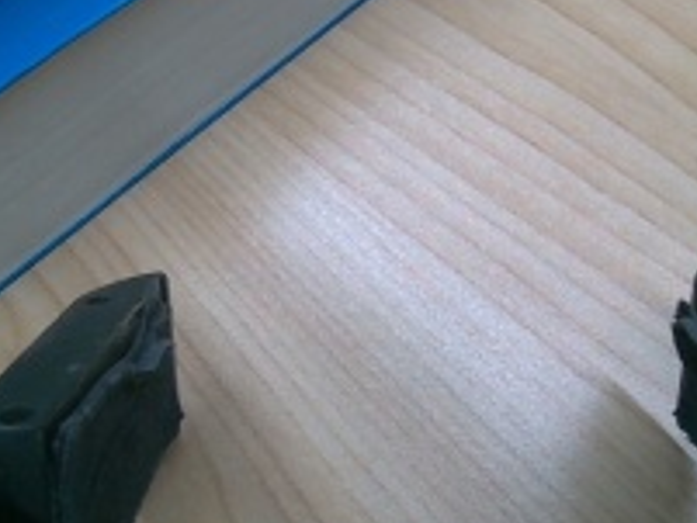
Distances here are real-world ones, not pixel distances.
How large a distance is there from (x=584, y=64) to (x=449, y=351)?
0.07m

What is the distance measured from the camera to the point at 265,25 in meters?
0.13

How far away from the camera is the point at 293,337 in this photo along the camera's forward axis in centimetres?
11.2

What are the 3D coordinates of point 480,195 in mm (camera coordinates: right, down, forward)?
(22, -11, 127)

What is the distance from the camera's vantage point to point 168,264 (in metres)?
0.12

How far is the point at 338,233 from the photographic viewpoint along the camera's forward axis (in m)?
0.12

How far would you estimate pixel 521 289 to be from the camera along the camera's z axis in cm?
11.8

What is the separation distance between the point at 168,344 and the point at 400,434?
37 mm

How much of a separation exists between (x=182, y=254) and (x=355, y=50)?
5.3cm

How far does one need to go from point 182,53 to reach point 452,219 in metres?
0.05

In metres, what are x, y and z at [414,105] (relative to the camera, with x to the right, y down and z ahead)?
(0.012, -0.028, 0.136)

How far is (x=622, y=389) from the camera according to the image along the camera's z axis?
0.359 ft

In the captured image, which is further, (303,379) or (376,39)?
(376,39)

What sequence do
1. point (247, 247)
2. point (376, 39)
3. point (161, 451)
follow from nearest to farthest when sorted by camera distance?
point (161, 451) → point (247, 247) → point (376, 39)

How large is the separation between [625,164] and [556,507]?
0.06 meters

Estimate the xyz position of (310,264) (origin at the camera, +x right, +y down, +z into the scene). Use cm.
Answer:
(-0.6, 0.1, 11.9)

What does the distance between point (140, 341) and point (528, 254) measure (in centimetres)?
6.6

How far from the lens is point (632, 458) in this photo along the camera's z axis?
0.10m

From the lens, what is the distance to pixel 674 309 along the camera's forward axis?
0.383 ft

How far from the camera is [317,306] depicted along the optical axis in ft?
0.38

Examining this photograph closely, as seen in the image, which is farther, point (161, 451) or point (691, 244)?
point (691, 244)

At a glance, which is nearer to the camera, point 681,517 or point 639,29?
point 681,517

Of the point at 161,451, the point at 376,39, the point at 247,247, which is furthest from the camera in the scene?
the point at 376,39
